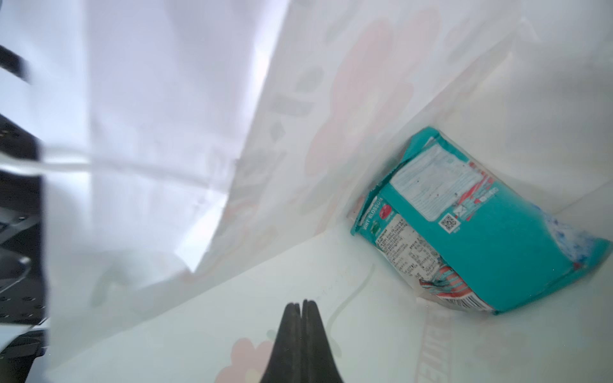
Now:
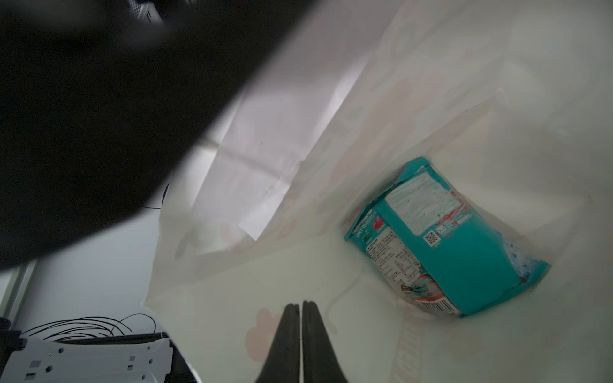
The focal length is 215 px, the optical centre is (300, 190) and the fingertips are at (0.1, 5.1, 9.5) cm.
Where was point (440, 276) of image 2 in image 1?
[463, 268]
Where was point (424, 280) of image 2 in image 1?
[444, 273]
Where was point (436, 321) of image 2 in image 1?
[466, 318]
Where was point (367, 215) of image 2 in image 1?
[373, 203]
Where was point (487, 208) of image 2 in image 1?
[522, 181]
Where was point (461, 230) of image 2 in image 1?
[485, 209]
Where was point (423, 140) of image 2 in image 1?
[428, 105]
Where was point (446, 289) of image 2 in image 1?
[472, 282]
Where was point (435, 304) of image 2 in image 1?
[460, 301]
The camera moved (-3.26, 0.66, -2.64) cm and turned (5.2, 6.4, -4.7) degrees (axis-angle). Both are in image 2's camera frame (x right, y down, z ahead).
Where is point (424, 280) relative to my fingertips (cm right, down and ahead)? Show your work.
Match in image 1: (444, 273)
Lens distortion: small
With the camera's turn undone = (444, 273) rotated by (-5.2, -6.4, 4.7) degrees = (409, 301)
Parallax in y = 301 - 280 = 21 px
Pixels from centre = 301 - 190 = 111 px
Depth = (focal length × move down - pixels from centre × move ahead) / parallax = (215 × 0.66 - 111 × (-2.64)) / 21 = (141.9 - (-293.04)) / 21 = 434.94 / 21 = 20.7 cm
Right of the camera ≈ 12.0 cm
Down from the camera ≈ 8.1 cm
From the fingertips = (right, down, depth) - fingertips = (12.0, 8.1, 20.7) - (0.1, 5.1, 9.5) = (11.9, 3.0, 11.2) cm
Is that point where the fingertips would close? no
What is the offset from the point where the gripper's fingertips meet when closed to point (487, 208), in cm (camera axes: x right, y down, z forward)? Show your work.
Match in image 1: (522, 181)
Lens distortion: small
With the camera's turn undone = (522, 181) rotated by (-5.2, -6.4, 4.7) degrees = (477, 216)
Parallax in x = 477 - 487 = -10 px
Pixels from centre = 477 - 300 = 177 px
Depth = (focal length × move right - pixels from centre × move ahead) / parallax = (215 × (-3.26) - 177 × (-2.64)) / (-10) = (-700.9 - (-467.28)) / (-10) = -233.62 / (-10) = 23.4 cm
Right of the camera ≈ 20.5 cm
Down from the camera ≈ 1.9 cm
From the fingertips = (right, down, depth) - fingertips = (20.5, 1.9, 23.4) - (0.1, 5.1, 9.5) = (20.4, -3.2, 13.9) cm
Is that point where the fingertips would close? no
